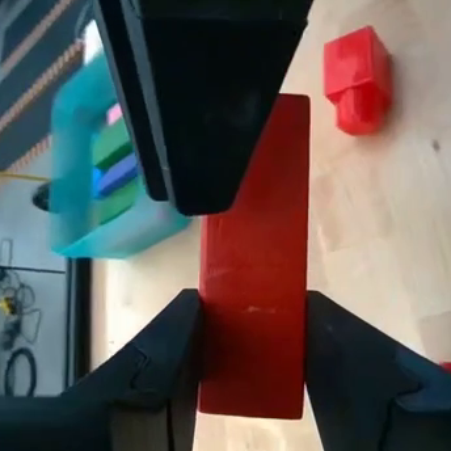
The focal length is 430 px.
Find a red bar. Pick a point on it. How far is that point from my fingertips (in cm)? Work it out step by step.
Where the fingertips would meet: pixel (251, 313), depth ≈ 11.0 cm
Red bar: pixel (253, 266), depth ≈ 9.2 cm
Ahead = object depth − fingertip depth = 9.2 − 11.0 = -1.8 cm
Right of the fingertips ≈ -0.1 cm
Down from the fingertips ≈ -1.3 cm
Distance = √(ahead² + right² + down²) = √((-1.8)² + (-0.1)² + (-1.3)²) = 2.2 cm
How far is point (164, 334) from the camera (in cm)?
7.8
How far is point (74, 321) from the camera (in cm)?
40.7
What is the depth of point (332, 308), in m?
0.091
